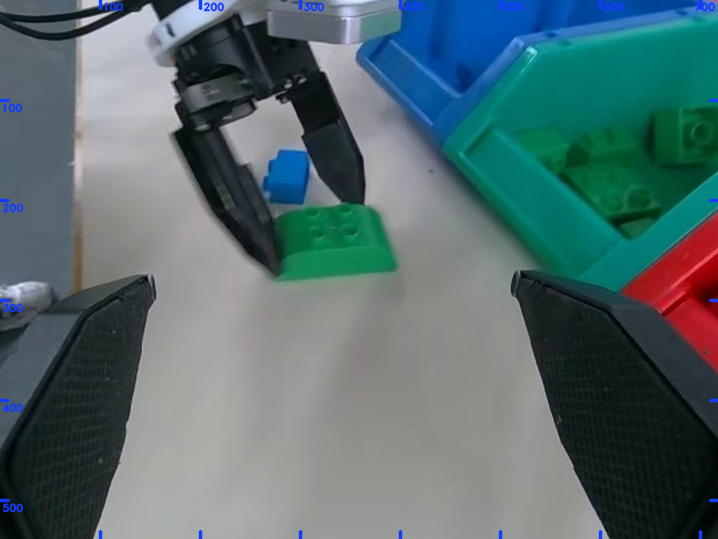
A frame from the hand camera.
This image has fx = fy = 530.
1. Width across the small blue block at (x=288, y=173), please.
2.4 centimetres
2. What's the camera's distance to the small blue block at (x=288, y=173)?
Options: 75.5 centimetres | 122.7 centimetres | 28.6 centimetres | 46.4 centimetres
28.6 centimetres
